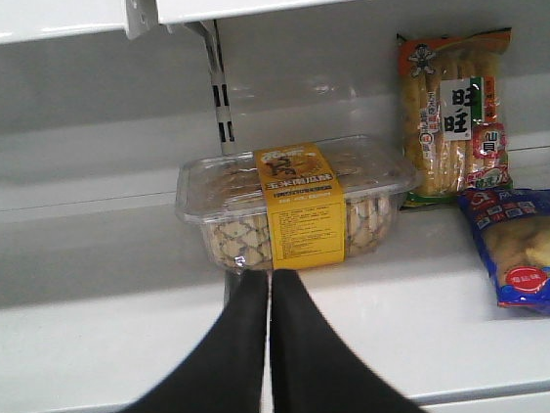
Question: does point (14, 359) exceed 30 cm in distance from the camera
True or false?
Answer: True

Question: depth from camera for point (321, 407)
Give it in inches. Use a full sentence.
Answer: The z-distance from the camera to point (321, 407) is 2.5 in.

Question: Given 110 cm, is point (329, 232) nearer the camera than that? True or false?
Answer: True

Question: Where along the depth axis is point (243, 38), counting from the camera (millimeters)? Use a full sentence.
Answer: From the viewpoint of this photo, point (243, 38) is 579 mm away.

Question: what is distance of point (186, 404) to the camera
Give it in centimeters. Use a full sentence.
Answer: The z-distance from the camera to point (186, 404) is 6.5 cm.

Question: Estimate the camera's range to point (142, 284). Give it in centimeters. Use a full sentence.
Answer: Point (142, 284) is at a depth of 51.5 cm.

